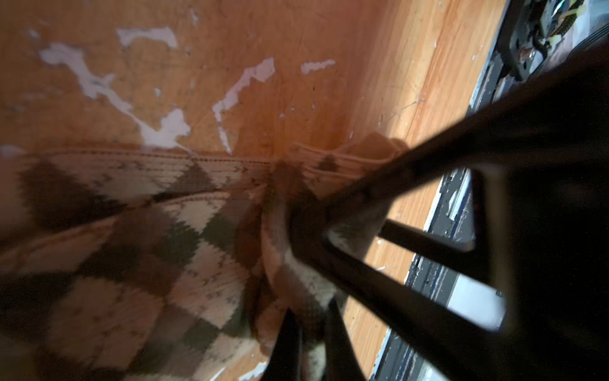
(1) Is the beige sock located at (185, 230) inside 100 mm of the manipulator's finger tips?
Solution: yes
